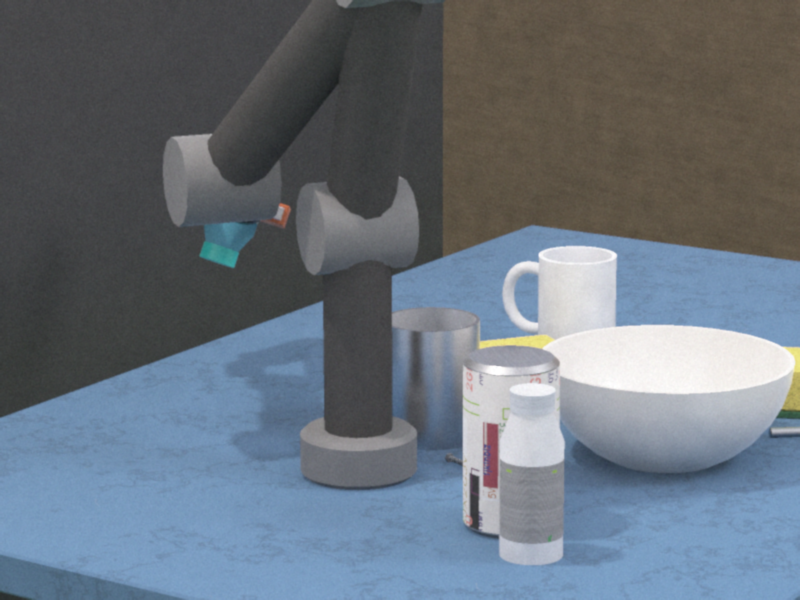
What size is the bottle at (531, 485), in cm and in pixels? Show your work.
True span ≈ 12.0 cm
Edges: (531, 384), (531, 564)
Apparent span = 564 − 384 = 180 px
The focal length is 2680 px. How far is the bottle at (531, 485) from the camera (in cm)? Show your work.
Depth = focal length × true span ÷ apparent span = 2680 × 12.0 ÷ 180 = 178.7 cm
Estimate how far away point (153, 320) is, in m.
2.455
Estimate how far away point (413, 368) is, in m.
2.014
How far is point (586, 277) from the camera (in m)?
2.229
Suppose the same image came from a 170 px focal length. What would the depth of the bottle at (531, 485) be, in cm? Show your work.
Depth = focal length × true span ÷ apparent span = 170 × 12.0 ÷ 180 = 11.3 cm
